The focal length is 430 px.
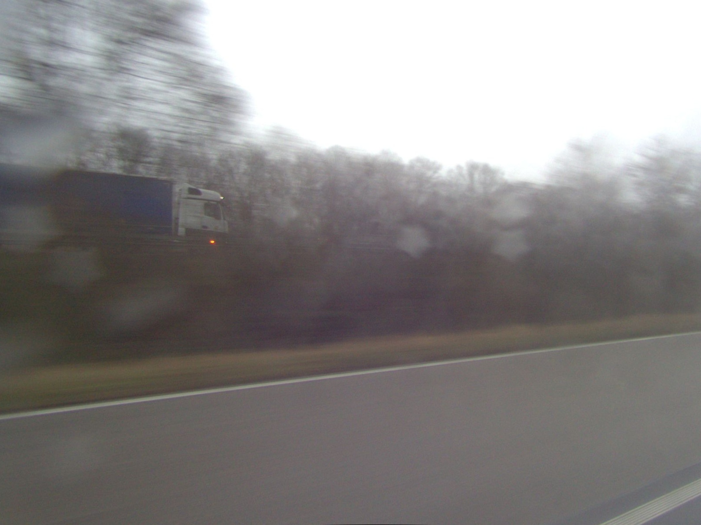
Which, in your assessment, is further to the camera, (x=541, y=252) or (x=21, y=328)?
(x=541, y=252)

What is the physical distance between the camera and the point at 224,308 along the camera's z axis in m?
10.3

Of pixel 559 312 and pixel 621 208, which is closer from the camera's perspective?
pixel 559 312

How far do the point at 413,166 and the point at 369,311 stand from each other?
4372 millimetres

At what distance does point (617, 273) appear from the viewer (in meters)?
15.3

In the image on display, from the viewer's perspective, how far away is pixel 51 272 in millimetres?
9396

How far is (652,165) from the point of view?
17809mm

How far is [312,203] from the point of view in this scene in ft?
41.0

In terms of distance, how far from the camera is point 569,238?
15.4 meters

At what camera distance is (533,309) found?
1454 cm

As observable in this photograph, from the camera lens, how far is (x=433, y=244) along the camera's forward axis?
44.9 ft

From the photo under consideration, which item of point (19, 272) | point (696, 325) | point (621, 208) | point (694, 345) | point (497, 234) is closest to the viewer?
point (694, 345)

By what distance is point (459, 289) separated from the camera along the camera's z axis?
12.0m

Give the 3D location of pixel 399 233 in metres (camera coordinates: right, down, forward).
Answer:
(1.37, -0.77, 11.84)

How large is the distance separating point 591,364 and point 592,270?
10.5 meters

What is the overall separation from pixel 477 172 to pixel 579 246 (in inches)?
198

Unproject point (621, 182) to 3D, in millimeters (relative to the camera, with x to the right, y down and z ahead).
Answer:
(12226, -3492, 18673)

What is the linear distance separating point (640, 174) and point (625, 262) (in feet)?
14.3

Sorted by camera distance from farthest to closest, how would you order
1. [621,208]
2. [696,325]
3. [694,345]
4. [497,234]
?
1. [621,208]
2. [497,234]
3. [696,325]
4. [694,345]

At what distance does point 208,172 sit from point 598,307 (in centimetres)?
1380

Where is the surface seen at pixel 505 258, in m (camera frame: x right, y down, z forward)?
(4.97, -0.12, 13.52)

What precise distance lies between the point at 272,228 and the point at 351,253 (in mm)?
2097

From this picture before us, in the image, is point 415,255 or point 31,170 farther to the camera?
point 415,255
